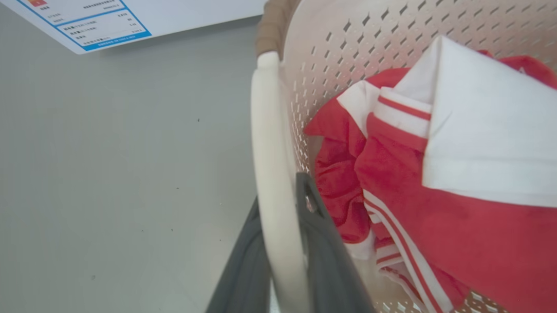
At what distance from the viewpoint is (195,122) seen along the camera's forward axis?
262mm

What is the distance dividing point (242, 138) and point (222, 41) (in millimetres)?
108

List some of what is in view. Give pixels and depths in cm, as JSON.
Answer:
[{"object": "energy label", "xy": [67, 6], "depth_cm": 19.4}]

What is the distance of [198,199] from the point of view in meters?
0.245

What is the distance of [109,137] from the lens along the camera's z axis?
26.4 cm

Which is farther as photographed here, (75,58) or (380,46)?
(75,58)

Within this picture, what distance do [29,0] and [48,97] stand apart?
12.7 cm

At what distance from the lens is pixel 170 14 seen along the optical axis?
0.729 ft

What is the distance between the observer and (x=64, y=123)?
27.0 centimetres

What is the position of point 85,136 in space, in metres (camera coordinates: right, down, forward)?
(-0.197, -0.020, 0.265)

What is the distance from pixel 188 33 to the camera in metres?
0.277

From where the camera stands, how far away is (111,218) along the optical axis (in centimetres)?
24.5

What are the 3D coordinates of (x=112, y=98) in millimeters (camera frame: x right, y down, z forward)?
(-172, -60, 271)

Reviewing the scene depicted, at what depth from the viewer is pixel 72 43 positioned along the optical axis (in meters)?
0.232

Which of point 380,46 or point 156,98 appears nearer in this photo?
point 380,46

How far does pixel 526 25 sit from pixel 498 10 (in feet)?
0.098

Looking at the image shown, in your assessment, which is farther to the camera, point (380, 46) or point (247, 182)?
point (247, 182)

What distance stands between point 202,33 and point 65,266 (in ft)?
0.872
